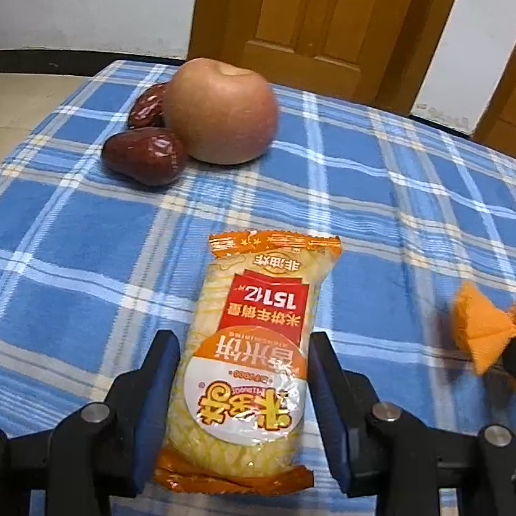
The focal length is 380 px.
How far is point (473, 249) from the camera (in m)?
0.236
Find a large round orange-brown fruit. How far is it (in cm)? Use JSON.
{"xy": [221, 110], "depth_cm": 20.9}
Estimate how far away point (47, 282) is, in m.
0.163
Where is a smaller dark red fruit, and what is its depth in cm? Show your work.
Pixel: (153, 157)
Endpoints: (134, 179), (156, 128)
Size in pixels = sqrt((156 - 134)^2 + (179 - 128)^2) = 56 px
True size ≈ 3.2 cm
Distance = focal length * true size / size in pixels = 380 * 3.2 / 56 = 21.7 cm
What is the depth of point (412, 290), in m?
0.200
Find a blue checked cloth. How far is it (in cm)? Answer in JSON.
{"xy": [43, 293], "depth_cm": 15.9}
